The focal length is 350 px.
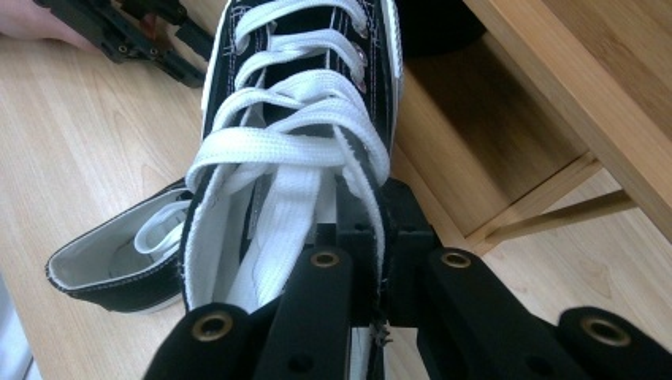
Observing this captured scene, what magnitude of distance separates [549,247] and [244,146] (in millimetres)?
313

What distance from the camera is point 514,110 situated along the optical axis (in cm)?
33.9

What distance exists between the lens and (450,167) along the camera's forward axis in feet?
1.039

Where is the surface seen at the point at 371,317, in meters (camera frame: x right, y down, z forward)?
(0.009, 0.031, 0.083)

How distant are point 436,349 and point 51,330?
1.010 feet

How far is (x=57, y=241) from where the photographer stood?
0.898ft

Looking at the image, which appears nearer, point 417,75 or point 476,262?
point 476,262

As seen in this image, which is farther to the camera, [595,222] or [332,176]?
[595,222]

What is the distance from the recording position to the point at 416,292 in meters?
0.080

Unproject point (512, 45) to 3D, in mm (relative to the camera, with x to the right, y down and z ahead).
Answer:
(70, -57, 135)

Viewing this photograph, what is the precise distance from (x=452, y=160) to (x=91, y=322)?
32.6cm

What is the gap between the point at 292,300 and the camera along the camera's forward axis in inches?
2.40

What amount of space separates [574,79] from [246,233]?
0.434 ft

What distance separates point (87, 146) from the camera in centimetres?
29.7

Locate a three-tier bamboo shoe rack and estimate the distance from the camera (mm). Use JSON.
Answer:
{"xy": [585, 72], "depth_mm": 127}

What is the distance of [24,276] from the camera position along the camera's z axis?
0.869ft

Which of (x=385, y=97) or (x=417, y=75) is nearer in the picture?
(x=385, y=97)

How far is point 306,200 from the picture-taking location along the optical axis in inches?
4.24
